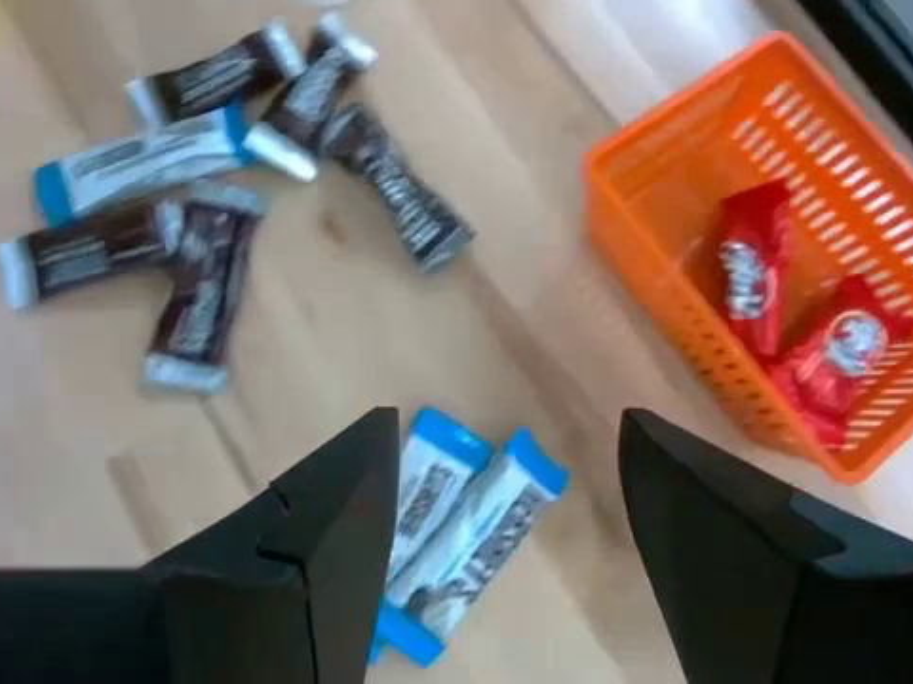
The overall length of the dark brown bar at (120, 240) works out to 8 centimetres.
